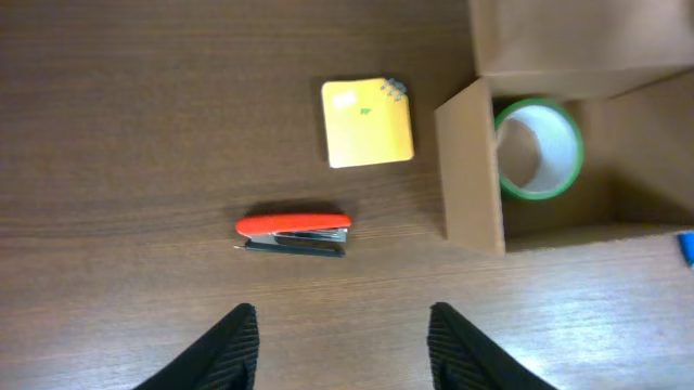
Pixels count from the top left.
Prompt: The tape roll remains still. In the picture, must the box @ <596, 54> travel down or up to get to it?
Response: down

Prompt: Spatially speaking, is the gripper on the right-hand side of the box @ <596, 54>? Reply YES or NO.
Response: NO.

Prompt: With the tape roll held still, would the gripper need to move right to line up with it? Reply YES or NO.
Response: YES.

Prompt: Would 100 millimetres of travel straight ahead put the fingertips further forward than the tape roll? Reply YES or NO.
Response: NO.

